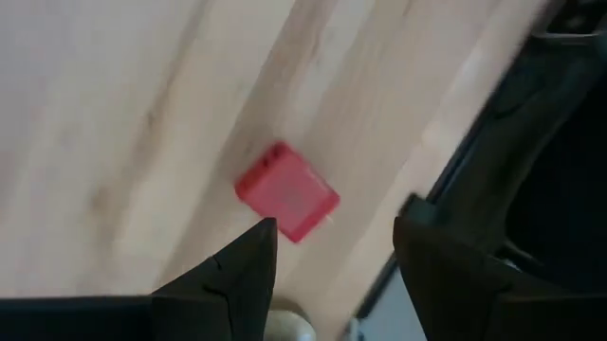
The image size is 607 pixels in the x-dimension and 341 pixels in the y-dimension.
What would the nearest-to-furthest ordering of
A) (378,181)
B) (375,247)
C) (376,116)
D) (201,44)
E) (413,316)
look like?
(201,44) → (376,116) → (378,181) → (375,247) → (413,316)

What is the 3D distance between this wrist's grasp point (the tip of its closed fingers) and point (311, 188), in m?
0.094

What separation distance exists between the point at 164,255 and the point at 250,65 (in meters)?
0.139

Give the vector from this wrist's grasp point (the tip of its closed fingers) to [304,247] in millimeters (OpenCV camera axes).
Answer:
(-11, 41, 141)

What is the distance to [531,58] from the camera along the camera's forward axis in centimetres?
25.3

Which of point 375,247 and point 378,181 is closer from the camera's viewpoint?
point 378,181

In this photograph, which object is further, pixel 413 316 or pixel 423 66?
pixel 413 316

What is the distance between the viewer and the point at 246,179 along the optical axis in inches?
7.87

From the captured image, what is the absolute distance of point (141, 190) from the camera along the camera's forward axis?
7.46 inches

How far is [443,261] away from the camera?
0.243ft

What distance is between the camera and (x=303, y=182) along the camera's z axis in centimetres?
20.0

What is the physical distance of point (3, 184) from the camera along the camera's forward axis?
0.163 m

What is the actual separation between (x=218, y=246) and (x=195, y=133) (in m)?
0.084

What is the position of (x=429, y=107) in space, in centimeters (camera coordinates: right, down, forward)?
(10.0, -5.4, 24.9)

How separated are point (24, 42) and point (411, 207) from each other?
0.277m

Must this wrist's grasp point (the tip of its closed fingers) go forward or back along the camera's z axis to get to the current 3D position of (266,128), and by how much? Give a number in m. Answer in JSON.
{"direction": "forward", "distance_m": 0.096}

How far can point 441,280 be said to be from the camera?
0.076 meters

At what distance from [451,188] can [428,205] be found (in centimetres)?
3.2

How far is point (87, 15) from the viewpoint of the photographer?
6.00 inches

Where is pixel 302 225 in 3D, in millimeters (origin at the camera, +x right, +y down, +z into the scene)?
(-3, 35, 209)

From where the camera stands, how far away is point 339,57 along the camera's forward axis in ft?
0.682

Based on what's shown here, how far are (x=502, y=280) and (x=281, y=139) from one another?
16.7cm

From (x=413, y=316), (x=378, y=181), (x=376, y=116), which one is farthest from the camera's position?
(x=413, y=316)

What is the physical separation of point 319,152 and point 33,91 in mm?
166

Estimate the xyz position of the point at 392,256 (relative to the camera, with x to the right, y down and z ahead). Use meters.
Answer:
(0.082, 0.079, 0.291)

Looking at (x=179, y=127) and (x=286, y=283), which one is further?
(x=286, y=283)

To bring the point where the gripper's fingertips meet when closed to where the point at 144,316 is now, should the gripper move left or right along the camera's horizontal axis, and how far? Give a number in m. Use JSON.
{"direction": "left", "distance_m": 0.029}
